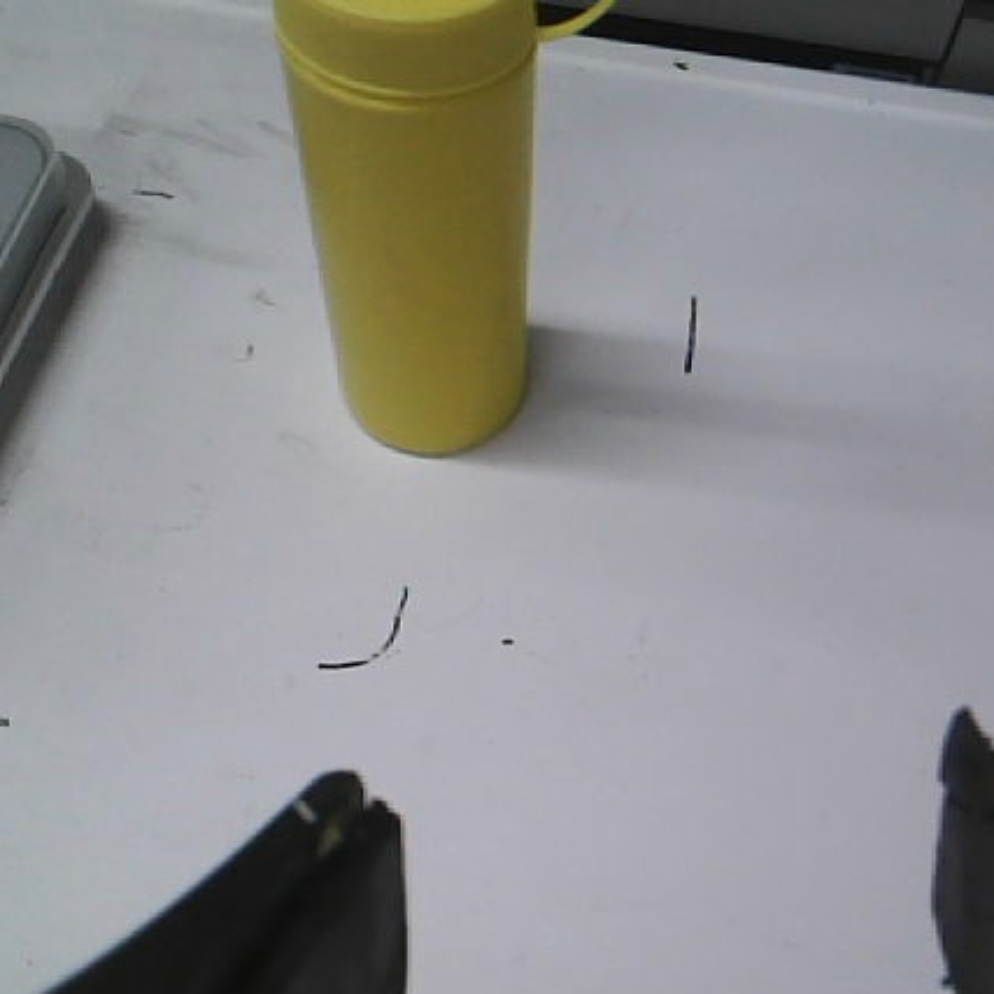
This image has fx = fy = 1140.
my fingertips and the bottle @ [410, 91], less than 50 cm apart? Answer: Yep
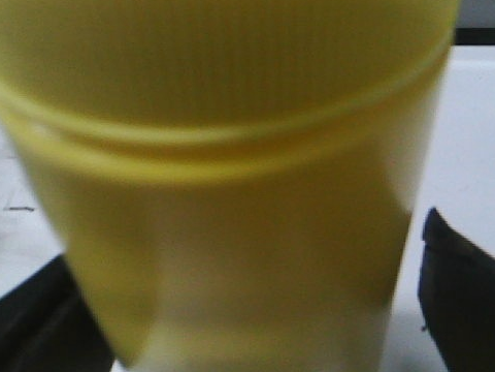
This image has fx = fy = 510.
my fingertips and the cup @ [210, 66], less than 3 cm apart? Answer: Nope
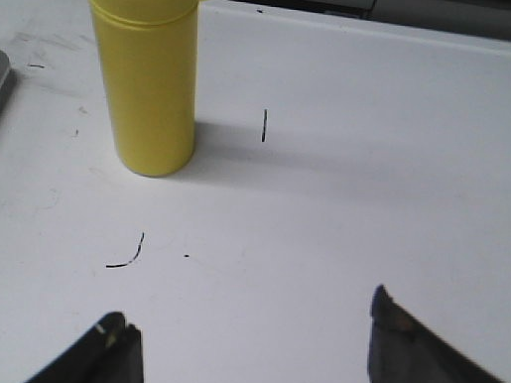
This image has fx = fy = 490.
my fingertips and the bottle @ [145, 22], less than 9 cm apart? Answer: Nope
